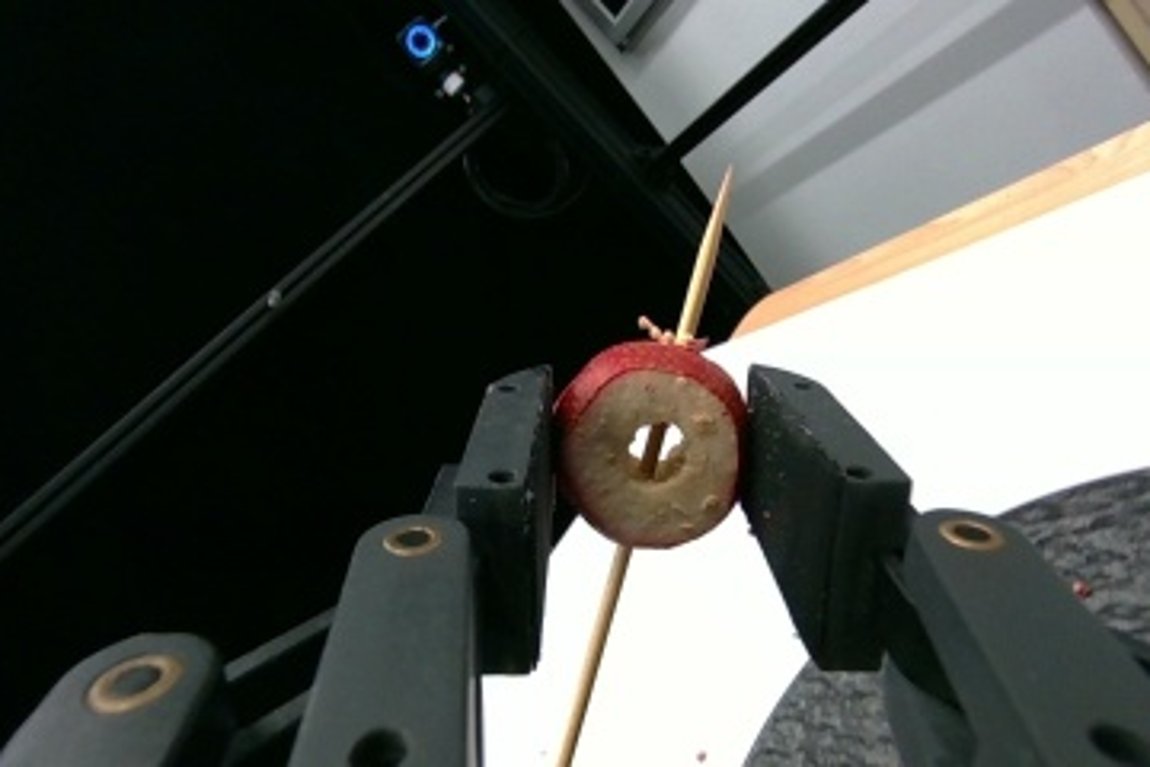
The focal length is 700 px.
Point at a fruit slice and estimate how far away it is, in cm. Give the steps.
Location: (646, 385)
Endpoints: (651, 343), (651, 544)
Apparent size = 544 − 343 = 201 px
Real size ≈ 2.7 cm
Distance from the camera = focal length × real size ÷ apparent size = 700 × 2.7 ÷ 201 = 9.4 cm
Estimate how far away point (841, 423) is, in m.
0.082
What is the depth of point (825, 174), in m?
1.514
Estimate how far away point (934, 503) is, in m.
0.254
